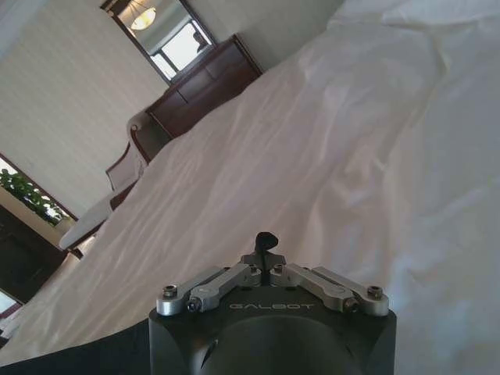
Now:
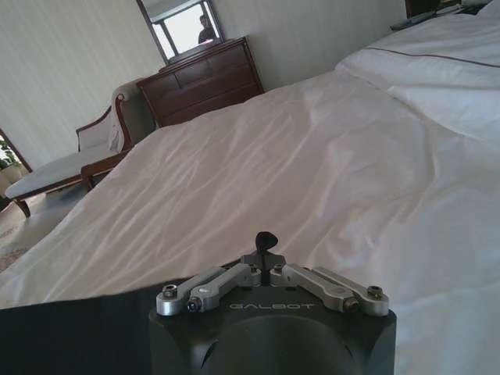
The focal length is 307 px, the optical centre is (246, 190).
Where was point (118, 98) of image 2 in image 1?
[132, 129]
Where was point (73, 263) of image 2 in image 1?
[96, 283]
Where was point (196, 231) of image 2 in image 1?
[199, 217]
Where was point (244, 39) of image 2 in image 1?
[235, 36]
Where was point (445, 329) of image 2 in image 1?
[491, 229]
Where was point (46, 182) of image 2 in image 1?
[91, 226]
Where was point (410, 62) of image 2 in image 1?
out of view
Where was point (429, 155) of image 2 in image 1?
[436, 57]
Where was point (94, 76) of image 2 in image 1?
[109, 116]
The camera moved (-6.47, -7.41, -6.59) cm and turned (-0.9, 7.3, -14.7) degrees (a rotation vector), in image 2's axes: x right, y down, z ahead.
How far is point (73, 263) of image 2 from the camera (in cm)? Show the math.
In image 1: (96, 283)
Lens distortion: small
Without the rotation = (96, 283) rotated by (0.9, -7.3, 14.7) degrees = (25, 236)
Shift in x = 25 − 73 = -48 px
Pixels from centre = 25 − 246 = -221 px
Depth = (focal length × move right − pixels from centre × move ahead) / shift = (307 × (-6.47) − (-221) × (-6.59)) / (-48) = (-1986.29 − 1456.39) / (-48) = -3442.68 / (-48) = 71.7 cm
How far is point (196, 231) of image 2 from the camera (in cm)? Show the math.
In image 1: (199, 217)
Lens distortion: small
Without the rotation = (199, 217) rotated by (0.9, -7.3, 14.7) degrees = (154, 195)
Shift in x = 154 − 196 = -42 px
Pixels from centre = 154 − 246 = -92 px
Depth = (focal length × move right − pixels from centre × move ahead) / shift = (307 × (-6.47) − (-92) × (-6.59)) / (-42) = (-1986.29 − 606.28) / (-42) = -2592.57 / (-42) = 61.7 cm
